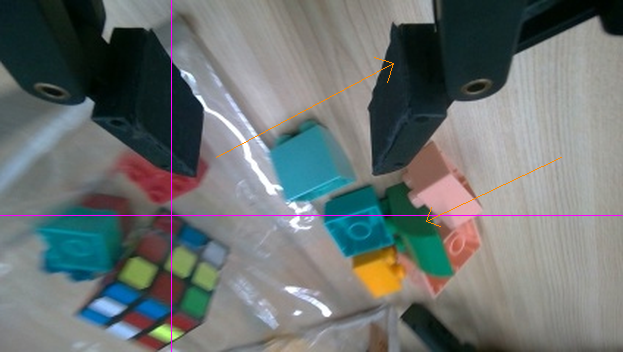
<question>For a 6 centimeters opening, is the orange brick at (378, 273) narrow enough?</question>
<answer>Yes.</answer>
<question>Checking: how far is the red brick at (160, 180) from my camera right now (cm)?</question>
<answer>~17 centimeters.</answer>
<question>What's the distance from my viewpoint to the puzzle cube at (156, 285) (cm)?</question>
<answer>~18 centimeters.</answer>
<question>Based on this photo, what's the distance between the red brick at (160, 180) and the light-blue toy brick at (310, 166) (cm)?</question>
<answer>~8 centimeters.</answer>
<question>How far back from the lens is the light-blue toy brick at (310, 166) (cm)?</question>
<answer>~16 centimeters.</answer>
